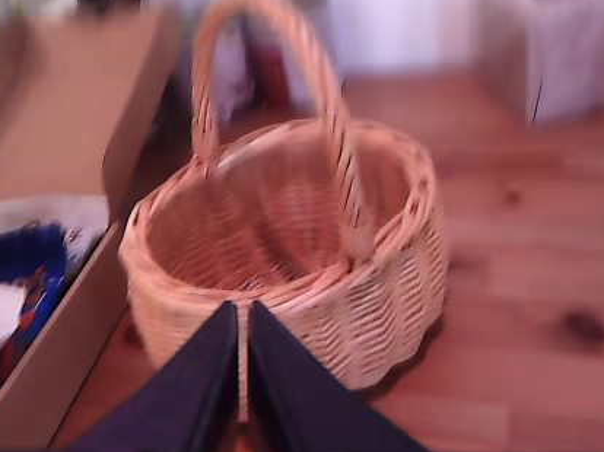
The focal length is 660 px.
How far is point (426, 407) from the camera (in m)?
0.417
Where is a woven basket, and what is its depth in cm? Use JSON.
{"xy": [314, 216], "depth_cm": 53.9}
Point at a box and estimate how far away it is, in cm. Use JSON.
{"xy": [553, 44], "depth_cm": 58.4}
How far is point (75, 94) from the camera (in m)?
0.674
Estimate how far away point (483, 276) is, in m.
0.495
